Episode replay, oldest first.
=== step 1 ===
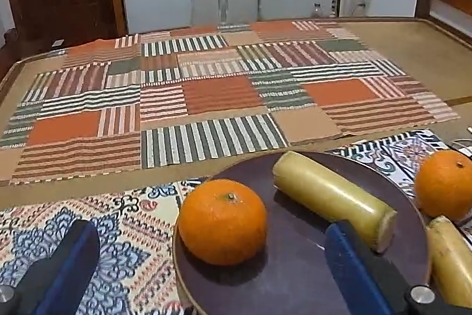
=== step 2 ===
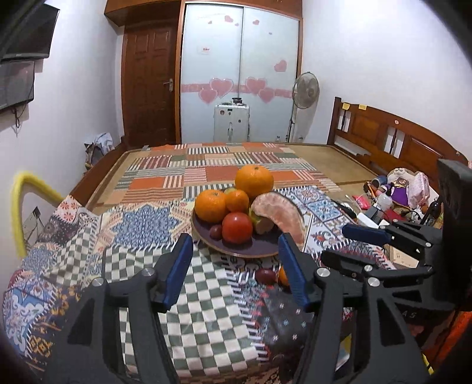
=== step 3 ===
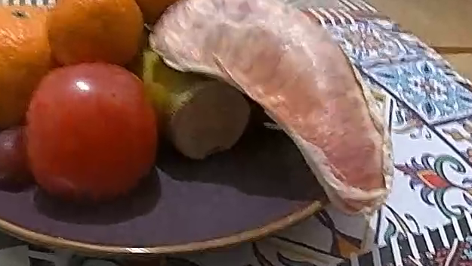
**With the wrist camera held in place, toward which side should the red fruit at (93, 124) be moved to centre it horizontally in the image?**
right

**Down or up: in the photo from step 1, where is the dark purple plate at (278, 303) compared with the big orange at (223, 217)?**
down

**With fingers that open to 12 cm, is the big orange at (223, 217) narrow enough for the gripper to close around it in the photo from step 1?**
yes

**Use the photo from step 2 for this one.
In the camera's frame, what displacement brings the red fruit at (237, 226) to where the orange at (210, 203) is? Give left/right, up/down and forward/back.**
left: 4.2 cm, up: 3.0 cm, forward: 3.6 cm

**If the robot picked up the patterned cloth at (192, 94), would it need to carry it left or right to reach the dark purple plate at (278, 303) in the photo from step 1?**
right

